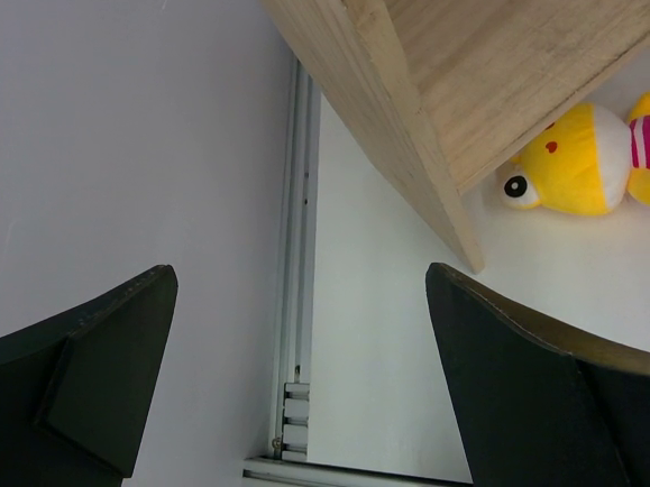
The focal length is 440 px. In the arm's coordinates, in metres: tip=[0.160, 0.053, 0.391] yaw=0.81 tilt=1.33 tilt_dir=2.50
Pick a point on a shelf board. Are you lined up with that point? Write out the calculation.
Shelf board: at (511, 33)
Where the gripper would land if lowered vertically: (463, 373)
Error right in the image ≈ 0.099 m
Error up in the image ≈ 0.220 m
Image right, in the arm's axes = (cos(yaw), sin(yaw)) = (cos(0.81), sin(0.81)) = (0.689, 0.724)
Image up, in the arm's axes = (-sin(yaw), cos(yaw)) = (-0.724, 0.689)
Move = error right × image right + error up × image up = 0.099 × (0.689, 0.724) + 0.220 × (-0.724, 0.689) = (-0.091, 0.223) m
Target = tip + move = (0.160, 0.053) + (-0.091, 0.223) = (0.069, 0.276) m
Distance to move = √((-0.091)² + 0.223²) = 0.241 m
Lined up (within 0.02 m)? 0.241 ≥ 0.02, so no
